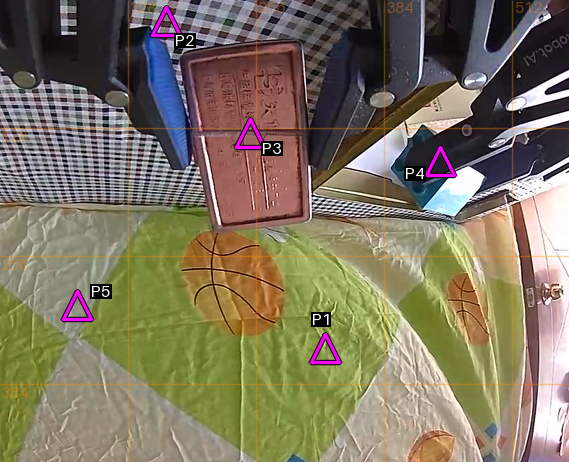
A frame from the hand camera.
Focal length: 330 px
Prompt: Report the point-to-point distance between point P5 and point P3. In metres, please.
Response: 0.409 m.

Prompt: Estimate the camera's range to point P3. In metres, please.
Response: 0.110 m.

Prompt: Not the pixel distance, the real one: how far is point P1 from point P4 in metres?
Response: 0.416 m.

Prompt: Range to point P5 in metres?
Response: 0.379 m.

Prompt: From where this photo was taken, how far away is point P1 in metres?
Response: 0.485 m.

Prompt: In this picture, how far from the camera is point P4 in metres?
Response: 0.127 m.

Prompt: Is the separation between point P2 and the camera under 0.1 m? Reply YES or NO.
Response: NO.

